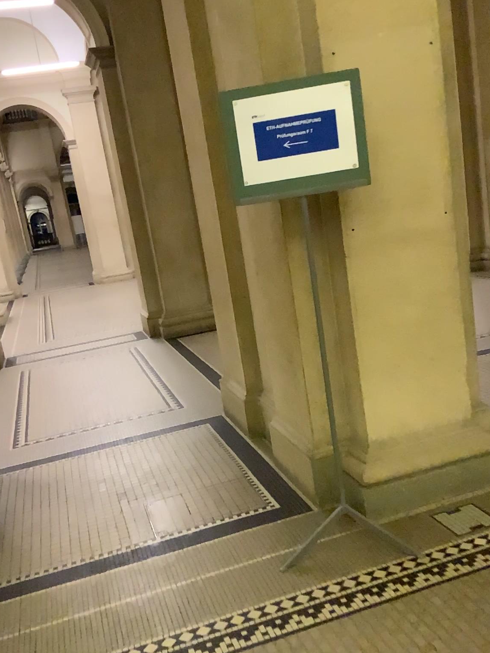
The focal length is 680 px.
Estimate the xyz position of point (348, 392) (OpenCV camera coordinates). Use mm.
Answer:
(456, 290, 2973)

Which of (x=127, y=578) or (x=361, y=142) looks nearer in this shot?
(x=361, y=142)

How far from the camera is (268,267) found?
128 inches

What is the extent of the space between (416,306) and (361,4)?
1.23 meters

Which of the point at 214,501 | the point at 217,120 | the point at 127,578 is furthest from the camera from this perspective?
the point at 217,120

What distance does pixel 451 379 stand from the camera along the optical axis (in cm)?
306

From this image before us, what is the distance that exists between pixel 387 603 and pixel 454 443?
3.18 feet

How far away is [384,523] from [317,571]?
0.43 meters

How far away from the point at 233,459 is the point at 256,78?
2076 millimetres

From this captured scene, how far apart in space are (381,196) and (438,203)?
0.93 feet

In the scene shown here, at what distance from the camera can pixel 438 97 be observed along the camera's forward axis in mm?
2839

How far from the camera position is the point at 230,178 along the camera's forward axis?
3584 millimetres

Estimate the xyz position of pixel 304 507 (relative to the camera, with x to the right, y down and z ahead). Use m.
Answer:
(0.28, 0.86, 3.19)

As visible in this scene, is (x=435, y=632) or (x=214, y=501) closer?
(x=435, y=632)

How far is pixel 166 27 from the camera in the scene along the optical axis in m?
4.33

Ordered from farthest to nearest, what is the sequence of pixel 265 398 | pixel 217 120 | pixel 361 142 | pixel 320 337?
pixel 265 398
pixel 217 120
pixel 320 337
pixel 361 142

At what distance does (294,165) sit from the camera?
2.48m

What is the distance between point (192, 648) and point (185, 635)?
8 cm

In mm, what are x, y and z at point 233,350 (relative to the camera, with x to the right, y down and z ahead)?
(-72, 156, 4330)

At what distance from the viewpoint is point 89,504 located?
3525 millimetres

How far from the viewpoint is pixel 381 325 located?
9.59 ft

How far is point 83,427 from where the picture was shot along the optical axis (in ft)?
15.9

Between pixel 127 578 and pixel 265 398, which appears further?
pixel 265 398
